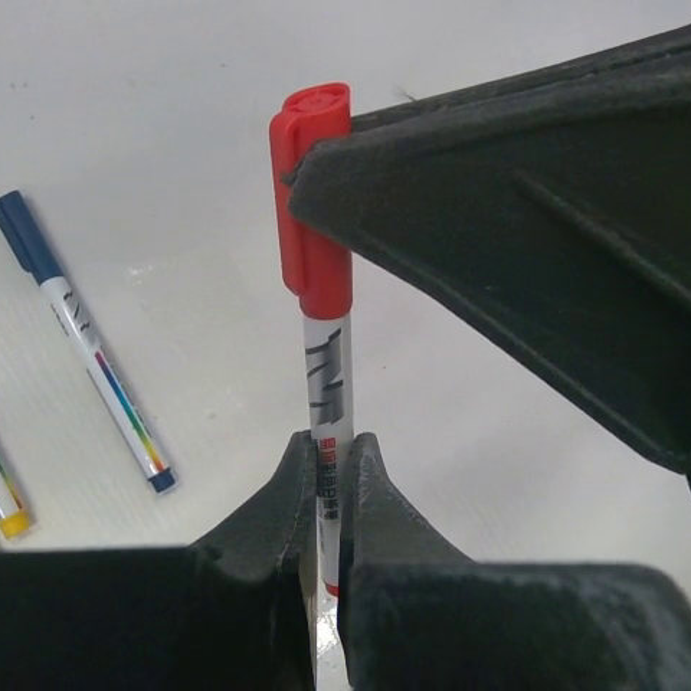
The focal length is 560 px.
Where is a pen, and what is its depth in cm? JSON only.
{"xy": [12, 215], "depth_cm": 22.8}
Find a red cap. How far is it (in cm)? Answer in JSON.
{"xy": [313, 115], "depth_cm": 9.2}
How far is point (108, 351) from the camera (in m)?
0.241
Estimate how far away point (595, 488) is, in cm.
32.2
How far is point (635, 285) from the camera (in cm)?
8.5
